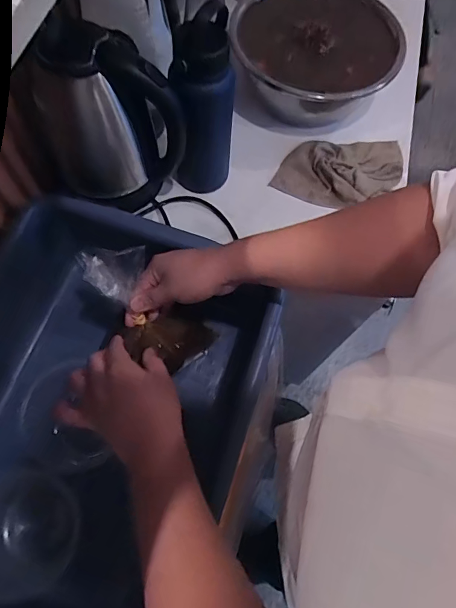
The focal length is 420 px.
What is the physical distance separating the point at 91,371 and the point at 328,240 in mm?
282

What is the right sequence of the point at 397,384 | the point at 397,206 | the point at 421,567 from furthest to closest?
1. the point at 397,206
2. the point at 397,384
3. the point at 421,567

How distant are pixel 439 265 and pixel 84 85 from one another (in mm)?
453

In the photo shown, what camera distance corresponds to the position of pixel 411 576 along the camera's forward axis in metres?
0.168

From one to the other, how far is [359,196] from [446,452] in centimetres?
57.1

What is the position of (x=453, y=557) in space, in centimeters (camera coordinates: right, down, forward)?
(8.4, 9.4, 15.7)

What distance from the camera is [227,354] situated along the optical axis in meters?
0.655

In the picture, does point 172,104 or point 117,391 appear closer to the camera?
point 117,391

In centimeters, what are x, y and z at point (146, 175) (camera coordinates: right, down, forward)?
(-12.2, -19.2, 63.2)

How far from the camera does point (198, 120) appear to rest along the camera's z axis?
22.84 inches

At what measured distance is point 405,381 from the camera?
0.216 metres

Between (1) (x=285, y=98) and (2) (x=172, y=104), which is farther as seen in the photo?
(1) (x=285, y=98)

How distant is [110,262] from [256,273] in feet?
0.570

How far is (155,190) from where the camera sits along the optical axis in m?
0.656

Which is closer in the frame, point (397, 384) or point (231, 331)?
point (397, 384)

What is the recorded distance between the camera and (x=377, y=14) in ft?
2.330

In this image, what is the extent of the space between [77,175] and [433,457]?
0.590m

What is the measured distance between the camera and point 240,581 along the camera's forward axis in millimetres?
324

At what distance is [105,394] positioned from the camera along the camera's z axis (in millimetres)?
441

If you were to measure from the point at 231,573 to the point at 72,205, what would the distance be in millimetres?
464

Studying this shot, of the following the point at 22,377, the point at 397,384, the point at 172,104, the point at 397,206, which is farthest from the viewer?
the point at 22,377

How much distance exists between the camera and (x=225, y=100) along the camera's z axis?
1.813 ft

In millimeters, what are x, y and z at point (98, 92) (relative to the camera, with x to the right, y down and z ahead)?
(-156, -255, 509)
